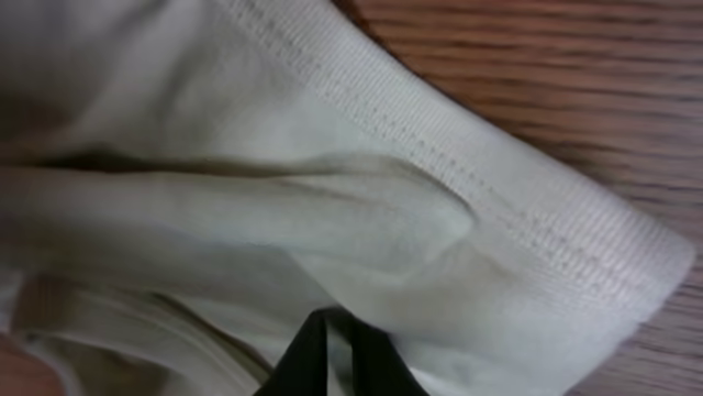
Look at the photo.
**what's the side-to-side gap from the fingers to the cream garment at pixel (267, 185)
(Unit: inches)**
0.7 inches left.

